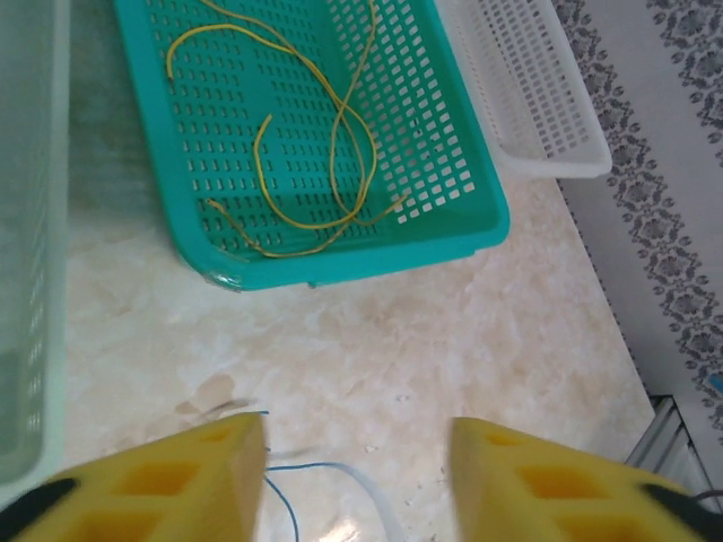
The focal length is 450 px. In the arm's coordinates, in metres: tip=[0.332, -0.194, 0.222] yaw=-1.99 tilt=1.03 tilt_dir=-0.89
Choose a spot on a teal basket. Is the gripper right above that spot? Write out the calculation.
Teal basket: at (205, 117)
Spot straight below the gripper: (133, 453)
Gap right in the image ≈ 0.002 m
Gap up in the image ≈ 0.233 m
Image right, in the arm's axes = (cos(yaw), sin(yaw)) = (cos(-1.99), sin(-1.99)) = (-0.407, -0.913)
Image up, in the arm's axes = (-sin(yaw), cos(yaw)) = (0.913, -0.407)
Move = gap right · image right + gap up · image up = 0.002 · (-0.407, -0.913) + 0.233 · (0.913, -0.407) = (0.212, -0.097) m
Goal = tip + move = (0.332, -0.194) + (0.212, -0.097) = (0.544, -0.291) m
Distance to move = √(0.212² + (-0.097)²) = 0.233 m
Lined up (within 0.02 m)? 0.233 ≥ 0.02, so no
